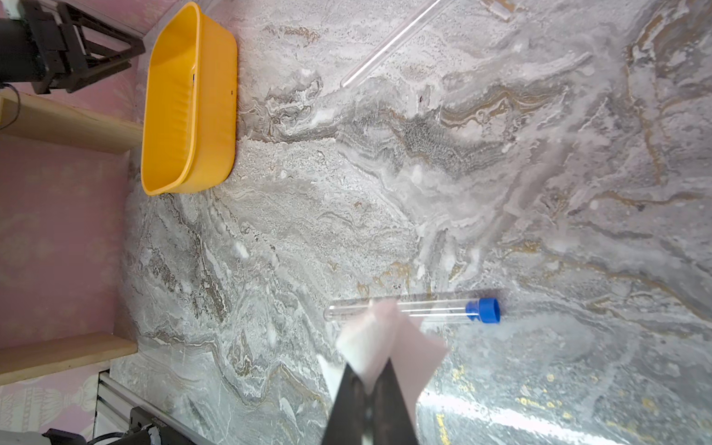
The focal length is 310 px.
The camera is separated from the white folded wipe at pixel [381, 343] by 86 millimeters.
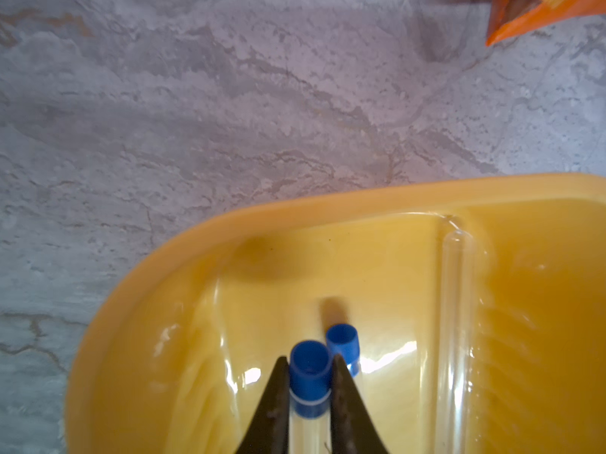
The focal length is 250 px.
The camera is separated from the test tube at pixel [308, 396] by 86 millimeters.
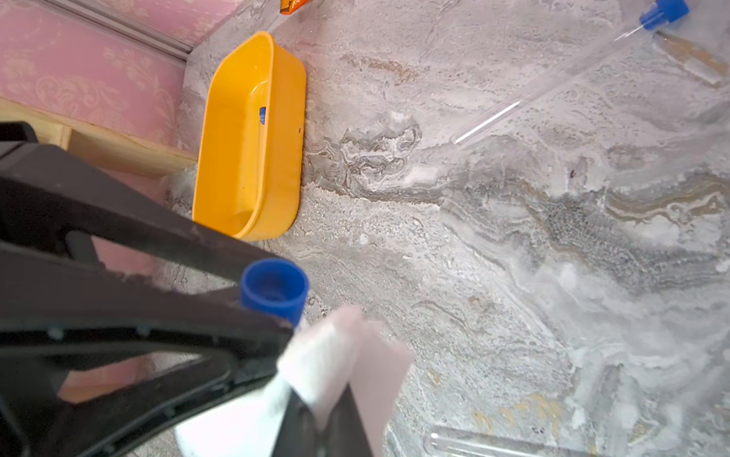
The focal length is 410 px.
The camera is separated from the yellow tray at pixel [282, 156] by 445 millimeters.
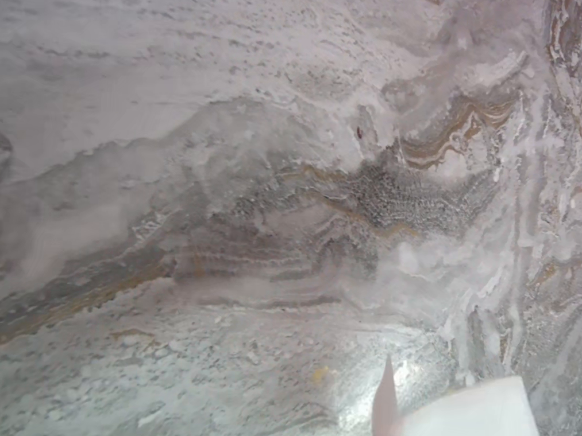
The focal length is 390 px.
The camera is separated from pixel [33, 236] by 160 millimeters.
